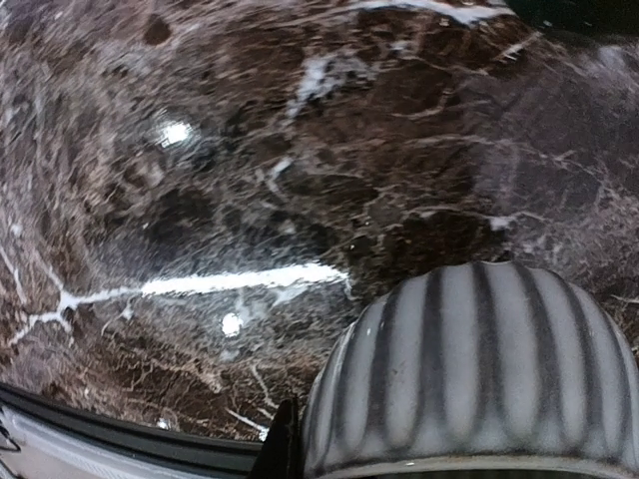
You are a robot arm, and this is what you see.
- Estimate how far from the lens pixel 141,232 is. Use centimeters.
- 15.8 centimeters
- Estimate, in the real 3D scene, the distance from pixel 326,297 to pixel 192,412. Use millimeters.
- 132 millimeters
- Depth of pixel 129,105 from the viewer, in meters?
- 0.138 meters
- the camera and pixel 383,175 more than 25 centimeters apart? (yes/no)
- no
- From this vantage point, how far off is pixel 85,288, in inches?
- 7.1 inches
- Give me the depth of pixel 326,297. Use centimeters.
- 15.0 centimeters
